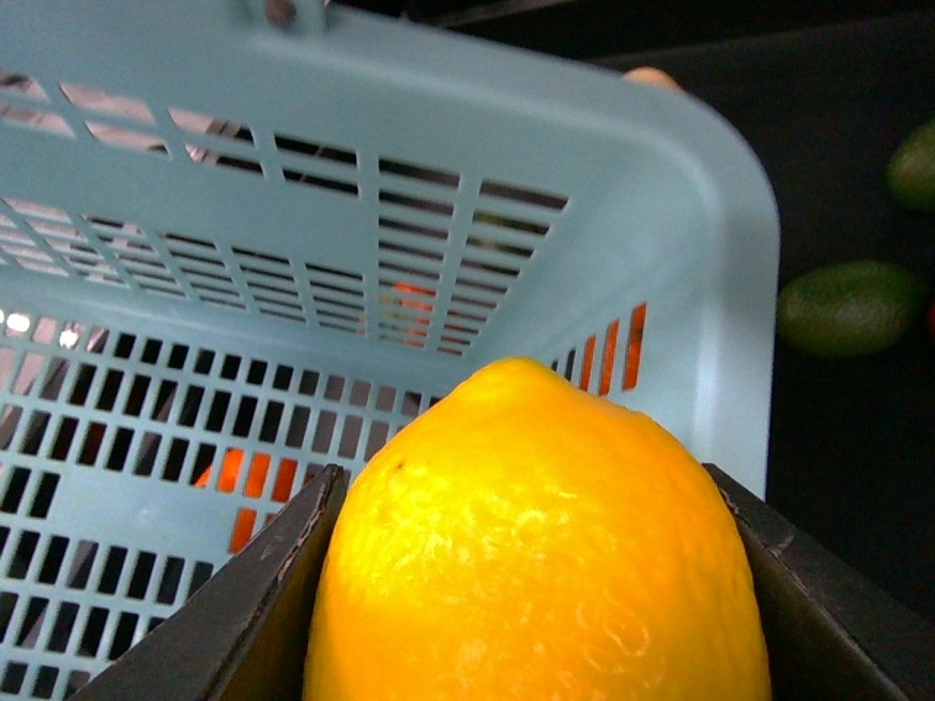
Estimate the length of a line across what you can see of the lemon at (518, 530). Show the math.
True size ≈ 5.4 cm
Opposite edges: (336, 530), (735, 530)
Apparent size = 735 - 336 = 399 px
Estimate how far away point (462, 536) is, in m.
0.07
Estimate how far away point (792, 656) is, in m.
0.07
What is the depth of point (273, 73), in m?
0.14
